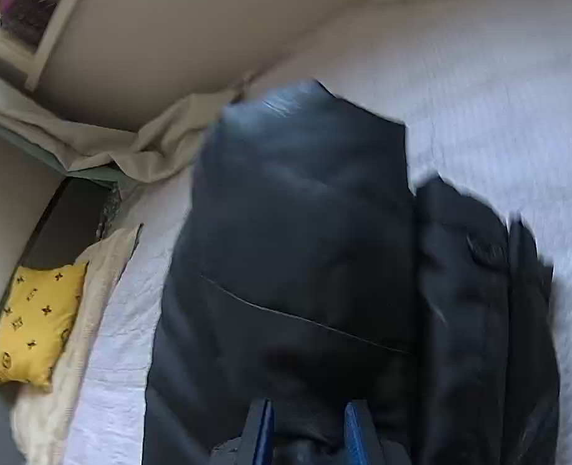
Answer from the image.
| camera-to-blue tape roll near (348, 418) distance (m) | Not visible. |
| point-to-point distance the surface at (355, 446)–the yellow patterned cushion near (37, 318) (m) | 0.996 |
